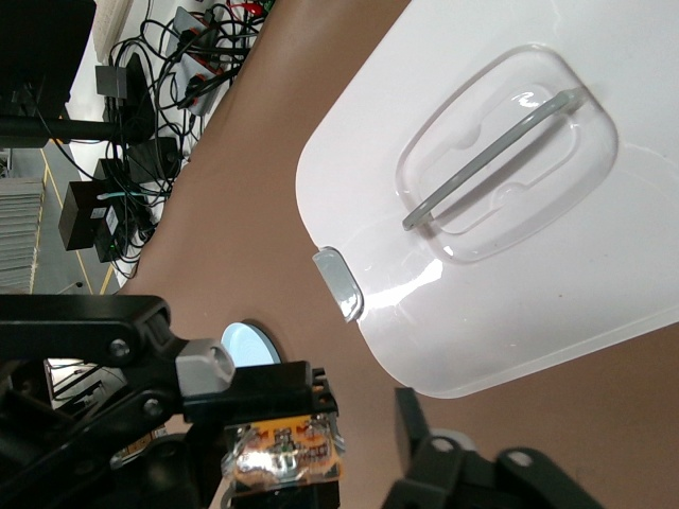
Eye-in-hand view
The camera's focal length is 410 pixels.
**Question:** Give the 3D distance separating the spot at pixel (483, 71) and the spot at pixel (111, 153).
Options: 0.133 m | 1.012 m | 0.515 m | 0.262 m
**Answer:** 1.012 m

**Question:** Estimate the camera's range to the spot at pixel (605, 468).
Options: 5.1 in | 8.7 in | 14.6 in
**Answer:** 14.6 in

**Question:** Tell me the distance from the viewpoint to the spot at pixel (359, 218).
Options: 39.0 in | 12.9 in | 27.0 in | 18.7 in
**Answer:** 12.9 in

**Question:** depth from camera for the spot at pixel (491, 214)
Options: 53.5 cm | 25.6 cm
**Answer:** 25.6 cm

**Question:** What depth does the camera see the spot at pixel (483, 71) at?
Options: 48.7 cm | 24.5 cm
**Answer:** 24.5 cm

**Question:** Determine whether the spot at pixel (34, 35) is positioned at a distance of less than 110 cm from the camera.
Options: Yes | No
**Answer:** Yes

